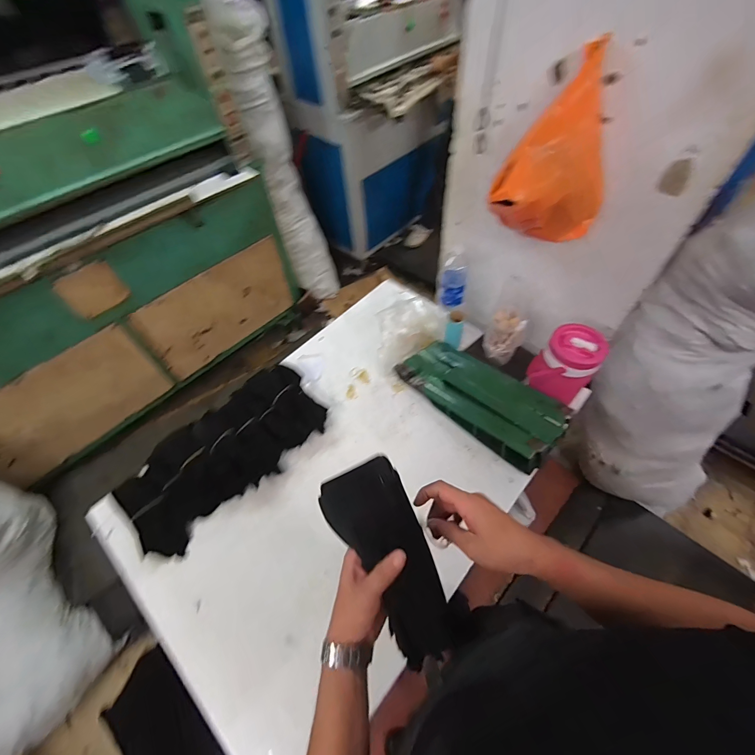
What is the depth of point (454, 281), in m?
1.091
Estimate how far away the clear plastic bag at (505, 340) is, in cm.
111.6
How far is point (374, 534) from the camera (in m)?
0.392
